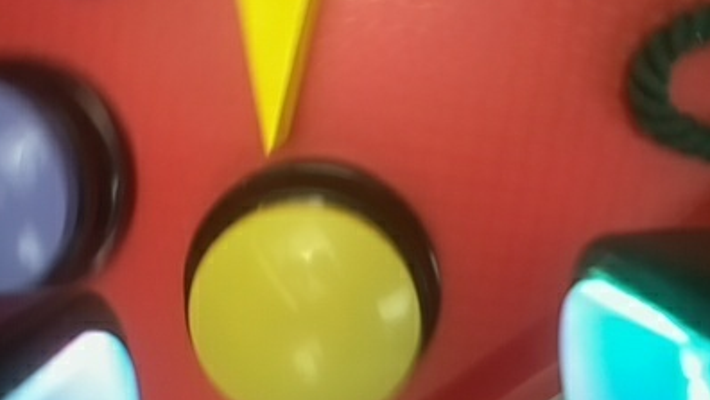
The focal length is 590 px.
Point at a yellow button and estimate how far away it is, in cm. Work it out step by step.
Pixel: (303, 311)
Edge pixels: (202, 367), (404, 266)
Apparent size = sqrt((404 - 202)^2 + (367 - 266)^2) = 226 px
Actual size: about 7.1 cm
Depth = focal length * actual size / apparent size = 590 * 7.1 / 226 = 18.5 cm
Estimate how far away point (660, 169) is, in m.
0.20
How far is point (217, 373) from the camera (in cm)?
18.3
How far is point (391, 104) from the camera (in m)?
0.20
